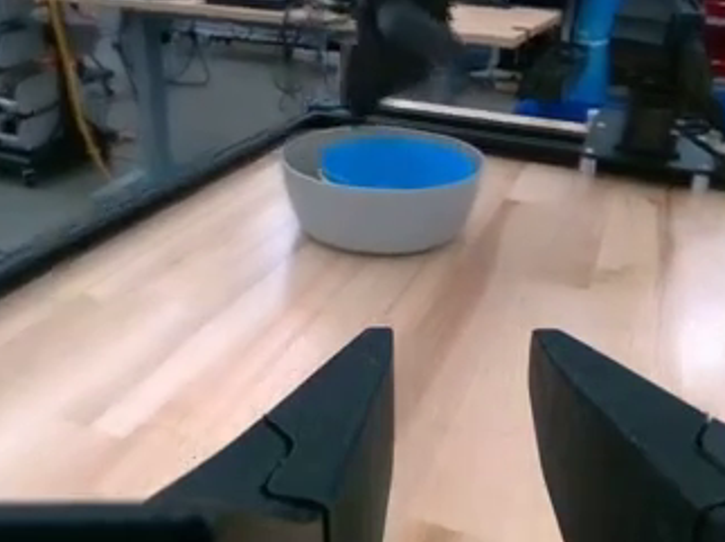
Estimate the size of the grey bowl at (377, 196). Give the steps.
Actual size ≈ 14.2 cm
Opposite edges: (287, 190), (478, 190)
Size in the image = 478 − 287 = 191 px
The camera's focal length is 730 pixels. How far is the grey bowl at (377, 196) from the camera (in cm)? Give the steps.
Depth = focal length × actual size ÷ size in the image = 730 × 14.2 ÷ 191 = 54.3 cm
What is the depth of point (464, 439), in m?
0.362
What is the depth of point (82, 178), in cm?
308.3
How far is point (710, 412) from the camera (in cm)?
39.4
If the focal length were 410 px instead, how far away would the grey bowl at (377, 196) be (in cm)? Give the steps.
Depth = focal length × actual size ÷ size in the image = 410 × 14.2 ÷ 191 = 30.5 cm
